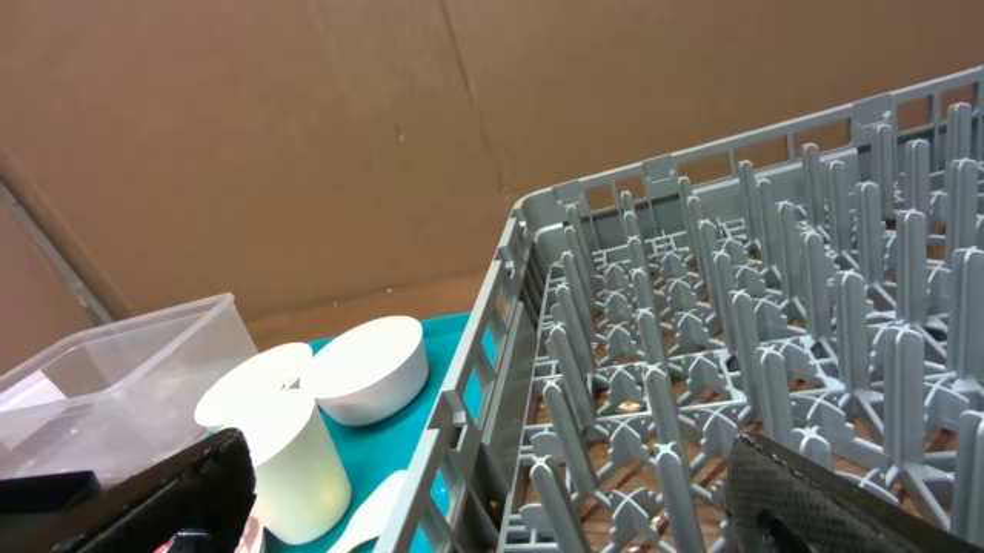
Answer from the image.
axial distance tip to the whitish bowl near (366, 394)	0.262m
the whitish bowl near (366, 394) lateral position vs fingertips	Left by 0.102m
